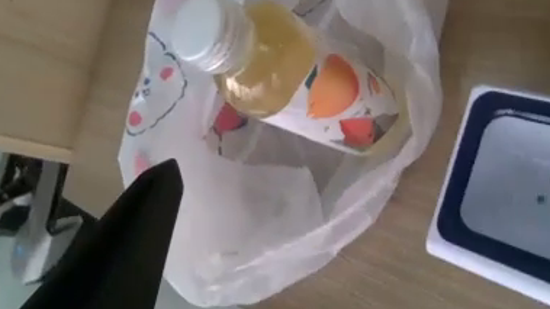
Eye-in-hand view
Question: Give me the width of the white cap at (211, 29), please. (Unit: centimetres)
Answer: I'd put it at 4 centimetres.

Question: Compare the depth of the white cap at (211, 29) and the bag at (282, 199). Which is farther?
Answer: I'd go with the bag.

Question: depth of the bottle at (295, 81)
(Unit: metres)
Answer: Approximately 0.26 metres.

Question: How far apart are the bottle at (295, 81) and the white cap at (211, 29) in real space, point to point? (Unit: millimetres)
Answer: Approximately 53 millimetres.

